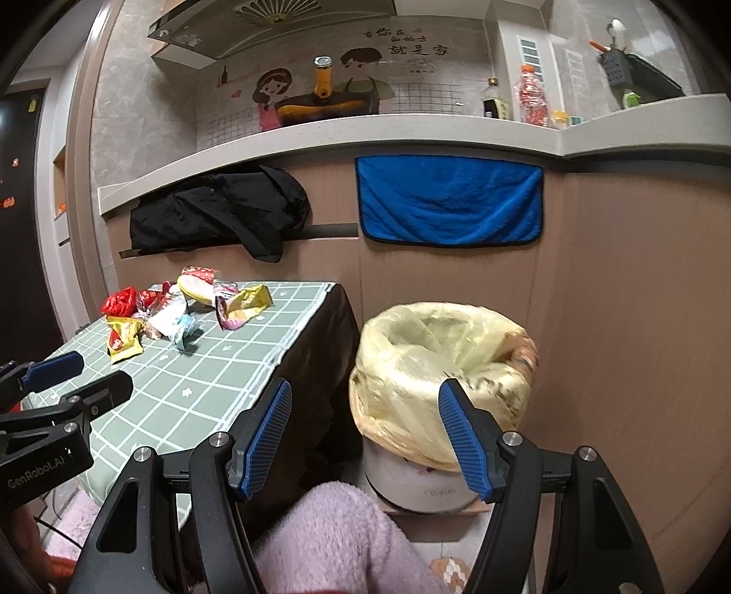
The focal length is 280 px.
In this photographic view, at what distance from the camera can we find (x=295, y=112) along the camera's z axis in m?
0.613

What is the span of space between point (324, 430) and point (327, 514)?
16.2 cm

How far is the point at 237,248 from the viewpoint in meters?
0.602

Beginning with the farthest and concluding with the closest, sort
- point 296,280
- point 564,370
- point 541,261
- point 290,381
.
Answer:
point 296,280, point 541,261, point 564,370, point 290,381

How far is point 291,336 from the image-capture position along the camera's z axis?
38.6 centimetres

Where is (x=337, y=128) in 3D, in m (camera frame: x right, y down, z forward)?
(-0.048, -0.333, 0.437)

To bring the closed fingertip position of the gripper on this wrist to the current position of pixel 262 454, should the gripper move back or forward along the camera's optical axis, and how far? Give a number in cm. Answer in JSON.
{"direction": "back", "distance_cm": 5.3}

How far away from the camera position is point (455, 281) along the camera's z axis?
0.535 m

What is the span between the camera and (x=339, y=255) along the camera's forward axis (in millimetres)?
563

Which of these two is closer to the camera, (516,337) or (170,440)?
(170,440)

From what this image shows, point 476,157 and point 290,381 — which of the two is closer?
point 290,381

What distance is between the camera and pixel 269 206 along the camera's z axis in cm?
50.6

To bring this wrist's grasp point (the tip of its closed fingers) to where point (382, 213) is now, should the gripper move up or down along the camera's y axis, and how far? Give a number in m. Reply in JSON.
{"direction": "up", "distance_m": 0.216}

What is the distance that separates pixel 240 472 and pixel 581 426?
0.493m

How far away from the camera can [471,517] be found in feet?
1.320

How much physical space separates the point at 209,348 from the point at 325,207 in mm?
342

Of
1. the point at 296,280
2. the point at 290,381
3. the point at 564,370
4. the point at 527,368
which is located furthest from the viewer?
the point at 296,280

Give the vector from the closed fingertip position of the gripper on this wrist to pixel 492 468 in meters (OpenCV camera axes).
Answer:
(0.035, 0.008, -0.066)

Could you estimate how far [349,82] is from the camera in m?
0.847

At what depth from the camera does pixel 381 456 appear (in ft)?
1.162

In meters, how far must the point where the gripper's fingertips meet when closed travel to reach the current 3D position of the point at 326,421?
0.358

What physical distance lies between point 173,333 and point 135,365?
0.296ft

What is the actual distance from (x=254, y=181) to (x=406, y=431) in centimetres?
53.1

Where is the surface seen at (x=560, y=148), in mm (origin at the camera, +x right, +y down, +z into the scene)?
(366, -300, 360)

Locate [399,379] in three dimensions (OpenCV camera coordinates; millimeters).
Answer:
(37, 71, 286)

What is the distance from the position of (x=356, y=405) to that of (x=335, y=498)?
0.470 ft
